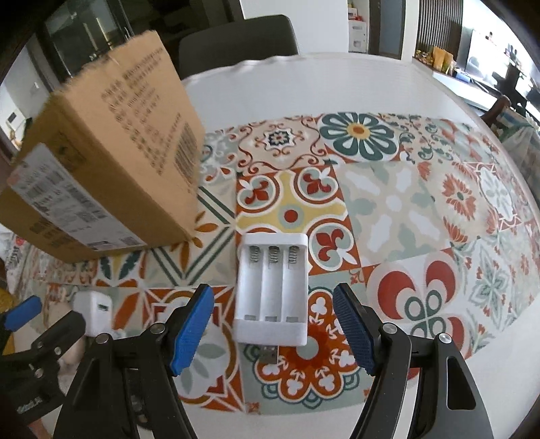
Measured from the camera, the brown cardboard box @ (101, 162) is 7.4 cm away.
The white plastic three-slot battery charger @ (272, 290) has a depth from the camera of 14.0 cm.
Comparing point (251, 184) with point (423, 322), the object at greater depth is point (251, 184).
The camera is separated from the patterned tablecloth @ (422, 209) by 15.0 cm.
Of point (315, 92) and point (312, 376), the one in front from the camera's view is point (312, 376).
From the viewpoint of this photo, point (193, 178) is 17.9 cm away.
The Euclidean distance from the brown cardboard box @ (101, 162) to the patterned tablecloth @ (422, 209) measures 23.3 cm.
